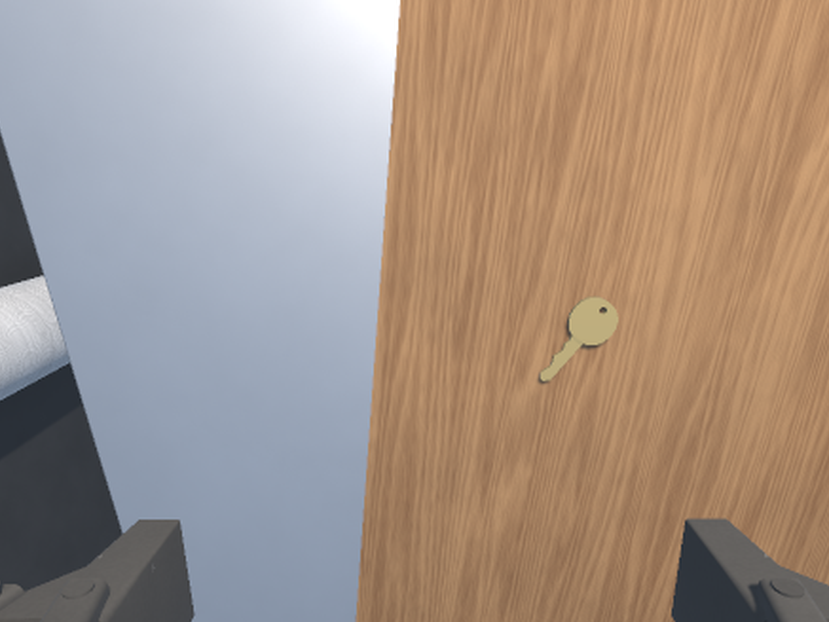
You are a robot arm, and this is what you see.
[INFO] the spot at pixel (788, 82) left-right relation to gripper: right
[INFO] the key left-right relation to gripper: right
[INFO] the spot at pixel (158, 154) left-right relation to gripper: left
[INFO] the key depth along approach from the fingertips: 22.0 centimetres
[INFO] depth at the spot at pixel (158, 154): 30.8 centimetres
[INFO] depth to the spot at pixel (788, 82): 29.2 centimetres
